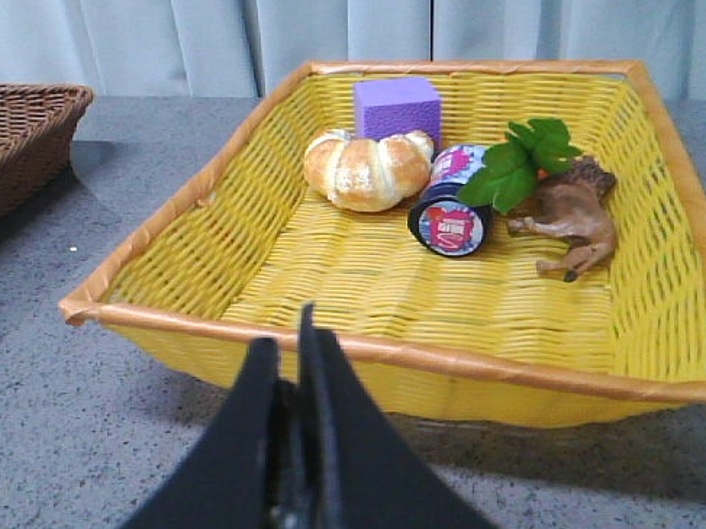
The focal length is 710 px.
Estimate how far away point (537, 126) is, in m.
0.43
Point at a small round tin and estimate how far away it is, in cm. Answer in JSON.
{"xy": [448, 225], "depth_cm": 45.3}
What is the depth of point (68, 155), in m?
0.66
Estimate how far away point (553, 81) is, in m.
0.58
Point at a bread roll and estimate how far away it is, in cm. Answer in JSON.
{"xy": [370, 168], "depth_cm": 49.7}
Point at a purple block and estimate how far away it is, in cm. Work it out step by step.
Position in the image: (399, 105)
Opposite edges: (355, 112), (441, 112)
Apparent size = 441 − 355 = 86 px
Real size ≈ 6.3 cm
Depth = focal length × real size ÷ apparent size = 710 × 6.3 ÷ 86 = 52.0 cm
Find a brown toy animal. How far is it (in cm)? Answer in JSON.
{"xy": [567, 219], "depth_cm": 44.3}
